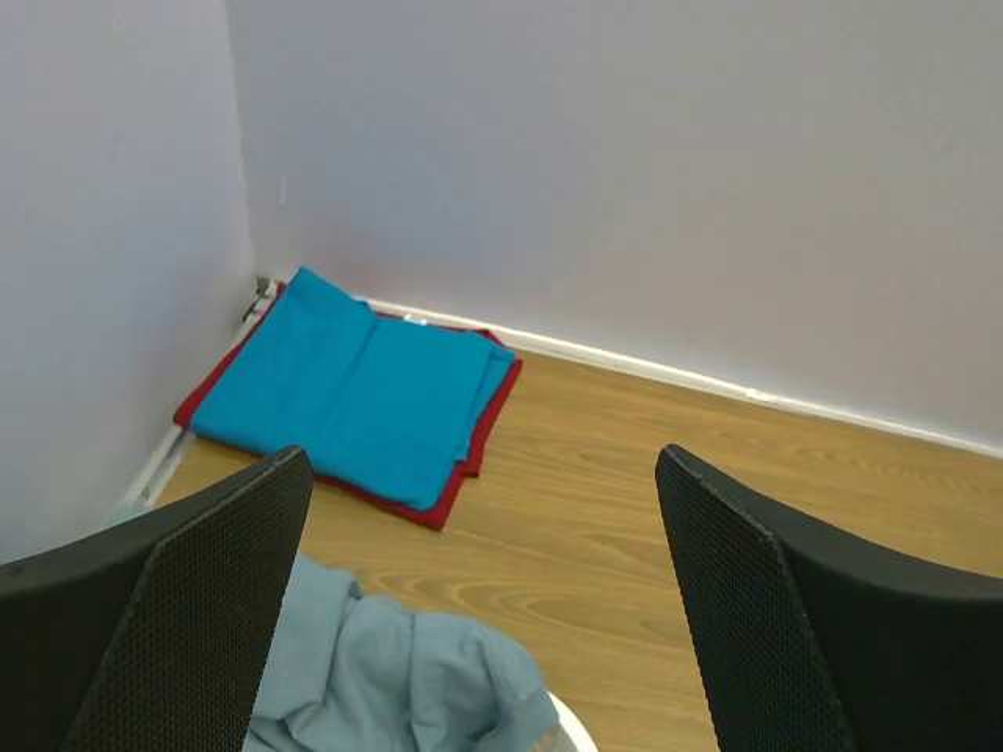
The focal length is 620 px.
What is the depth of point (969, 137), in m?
0.531
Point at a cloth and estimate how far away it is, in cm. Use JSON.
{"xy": [387, 400], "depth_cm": 57.8}
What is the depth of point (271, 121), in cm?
59.8
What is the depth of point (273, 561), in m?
0.127
